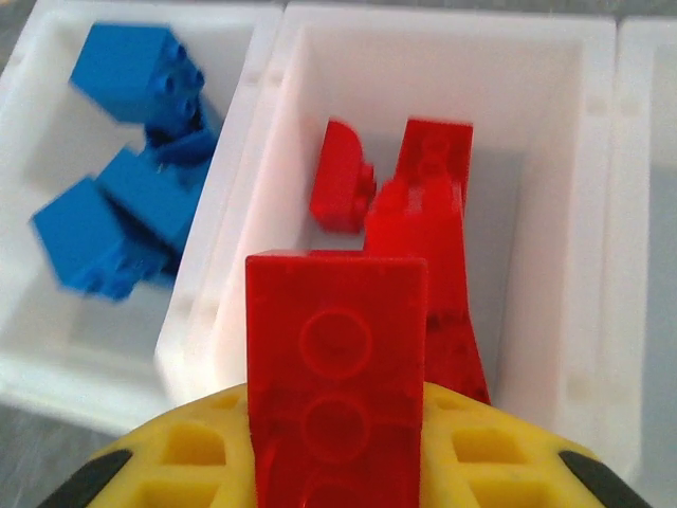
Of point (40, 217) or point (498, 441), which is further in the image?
point (40, 217)

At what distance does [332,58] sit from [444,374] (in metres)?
0.135

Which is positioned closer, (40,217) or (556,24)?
(556,24)

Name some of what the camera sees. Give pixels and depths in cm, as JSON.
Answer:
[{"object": "blue legos", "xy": [127, 202], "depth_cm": 16.5}, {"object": "red lego", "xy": [336, 360], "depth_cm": 6.3}]

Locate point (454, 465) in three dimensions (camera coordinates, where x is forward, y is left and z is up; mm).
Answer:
(61, -17, -32)

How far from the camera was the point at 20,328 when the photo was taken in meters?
0.195

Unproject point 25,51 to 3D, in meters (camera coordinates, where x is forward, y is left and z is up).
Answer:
(0.182, 0.141, 0.088)

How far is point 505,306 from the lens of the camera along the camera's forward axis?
0.633ft

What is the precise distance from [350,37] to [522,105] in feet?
0.252

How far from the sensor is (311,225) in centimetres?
20.9

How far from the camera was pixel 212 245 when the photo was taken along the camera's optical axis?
14.0 cm

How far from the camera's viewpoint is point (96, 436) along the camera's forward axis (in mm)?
209

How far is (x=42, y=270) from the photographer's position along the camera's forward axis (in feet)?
0.661

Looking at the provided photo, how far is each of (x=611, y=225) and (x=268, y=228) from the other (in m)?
0.113

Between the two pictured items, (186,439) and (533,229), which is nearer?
(186,439)

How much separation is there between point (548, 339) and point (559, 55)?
99 mm

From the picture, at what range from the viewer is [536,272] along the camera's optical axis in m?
0.155

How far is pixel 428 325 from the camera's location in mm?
156
